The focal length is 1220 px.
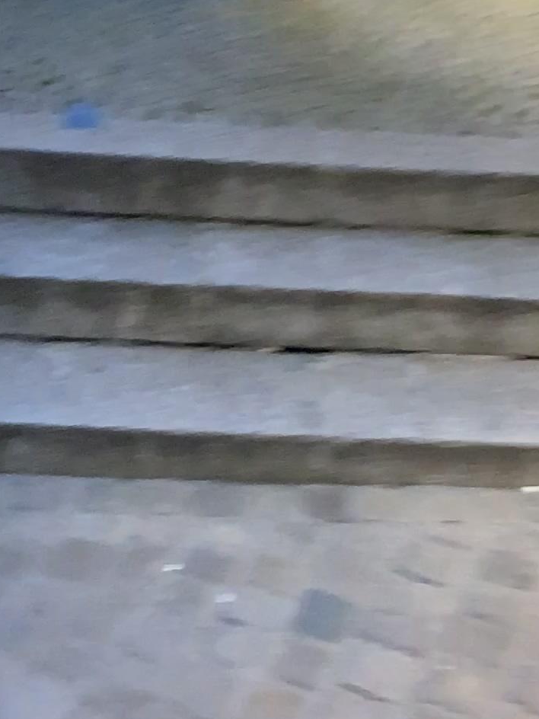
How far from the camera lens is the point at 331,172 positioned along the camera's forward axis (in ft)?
8.41

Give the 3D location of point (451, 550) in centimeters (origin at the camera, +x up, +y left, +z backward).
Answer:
(-31, -30, -205)

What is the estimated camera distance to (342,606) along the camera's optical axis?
190 centimetres

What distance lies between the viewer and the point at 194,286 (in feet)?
7.69

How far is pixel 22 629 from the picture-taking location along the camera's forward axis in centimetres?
179

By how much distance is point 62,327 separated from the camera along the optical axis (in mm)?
2304

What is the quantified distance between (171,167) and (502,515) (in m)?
0.98

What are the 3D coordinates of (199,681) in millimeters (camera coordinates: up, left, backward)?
(-450, 99, -1725)

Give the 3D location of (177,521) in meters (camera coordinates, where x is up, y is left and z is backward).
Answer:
(-0.27, 0.16, -2.05)

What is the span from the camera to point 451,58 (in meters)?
3.28

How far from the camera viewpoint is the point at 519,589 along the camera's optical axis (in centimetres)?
197

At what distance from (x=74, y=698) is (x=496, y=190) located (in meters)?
1.47

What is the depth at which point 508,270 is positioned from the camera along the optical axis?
8.08 feet

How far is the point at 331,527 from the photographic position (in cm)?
207
